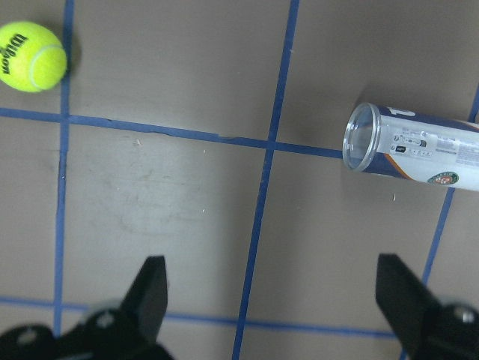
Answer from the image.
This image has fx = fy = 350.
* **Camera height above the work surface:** 427mm
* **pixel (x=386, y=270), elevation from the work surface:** 308mm
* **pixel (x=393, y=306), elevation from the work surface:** 316mm
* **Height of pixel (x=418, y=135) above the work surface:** 69mm
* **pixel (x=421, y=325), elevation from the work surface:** 335mm
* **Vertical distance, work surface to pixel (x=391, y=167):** 66mm
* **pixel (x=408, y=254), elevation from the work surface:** 0mm
